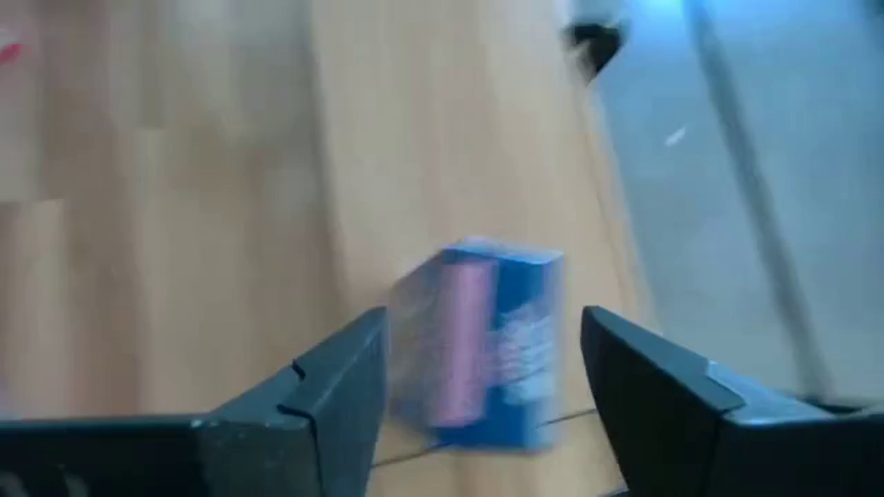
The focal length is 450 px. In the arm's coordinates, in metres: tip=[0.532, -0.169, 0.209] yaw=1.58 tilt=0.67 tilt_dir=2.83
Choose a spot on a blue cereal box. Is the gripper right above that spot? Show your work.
Blue cereal box: pixel (477, 301)
Where the gripper would land: (447, 338)
Error right in the picture ≈ 0.010 m
Error up in the picture ≈ 0.013 m
Picture right, in the arm's axes = (cos(yaw), sin(yaw)) = (cos(1.58), sin(1.58)) = (-0.009, 1.000)
Picture up, in the arm's axes = (-sin(yaw), cos(yaw)) = (-1.000, -0.009)
Move = error right * picture right + error up * picture up = 0.010 * (-0.009, 1.000) + 0.013 * (-1.000, -0.009) = (-0.013, 0.010) m
Target = tip + move = (0.532, -0.169) + (-0.013, 0.010) = (0.519, -0.159) m
Distance to move = sqrt((-0.013)^2 + 0.010^2) = 0.016 m
Lined up (within 0.02 m)? 0.016 < 0.02, so yes
